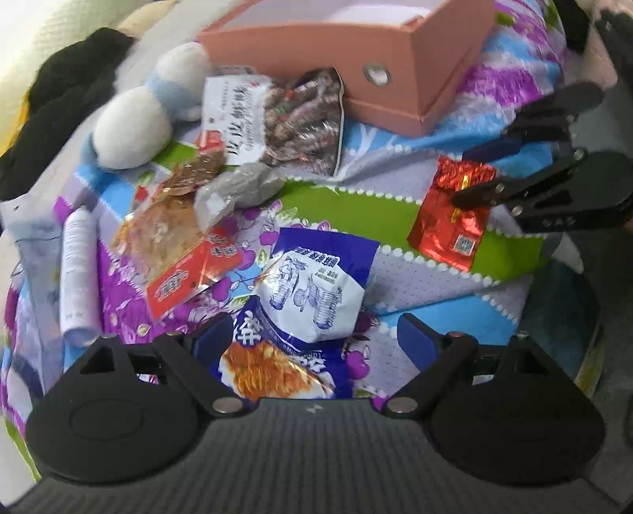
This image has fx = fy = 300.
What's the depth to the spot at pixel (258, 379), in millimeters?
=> 168 millimeters.
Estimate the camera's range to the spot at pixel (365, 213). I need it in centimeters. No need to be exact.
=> 25 centimeters.
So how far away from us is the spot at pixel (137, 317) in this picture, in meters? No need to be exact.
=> 0.26 meters.
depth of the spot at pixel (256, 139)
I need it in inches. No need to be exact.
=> 13 inches.
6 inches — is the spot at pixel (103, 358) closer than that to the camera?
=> Yes.
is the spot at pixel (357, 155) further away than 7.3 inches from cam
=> Yes.
